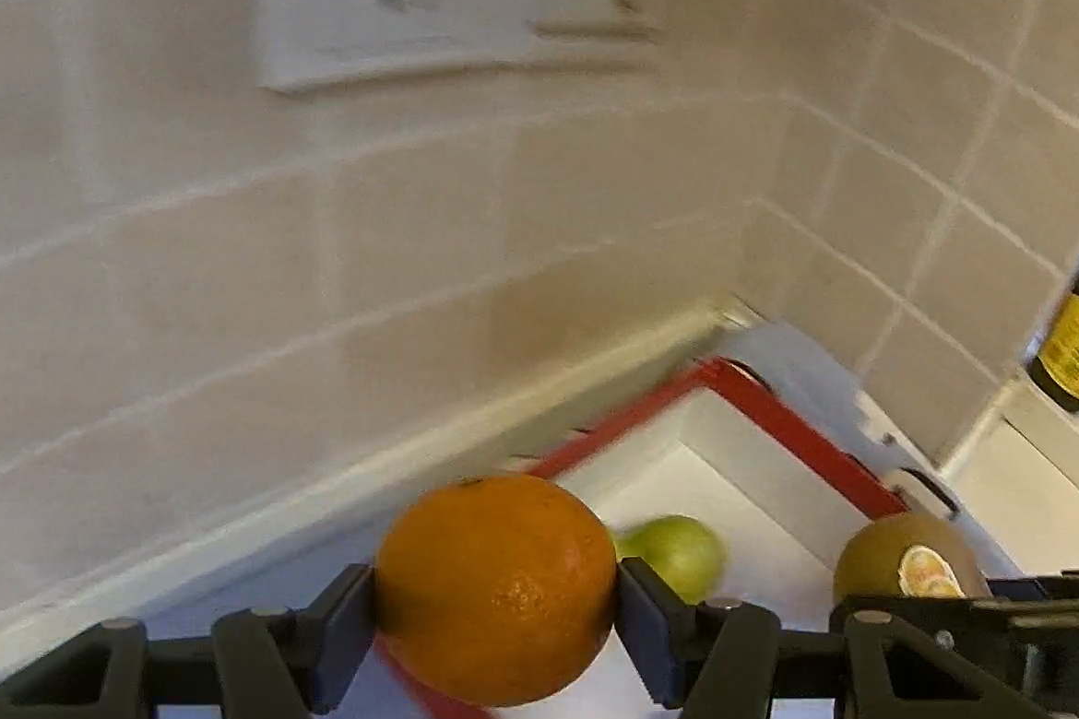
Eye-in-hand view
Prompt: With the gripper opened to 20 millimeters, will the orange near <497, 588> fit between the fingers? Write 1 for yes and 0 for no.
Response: 0

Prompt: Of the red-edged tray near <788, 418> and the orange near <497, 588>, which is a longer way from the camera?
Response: The red-edged tray is the farther one.

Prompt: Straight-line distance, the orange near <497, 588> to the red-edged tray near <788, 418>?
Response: ~10.0 inches

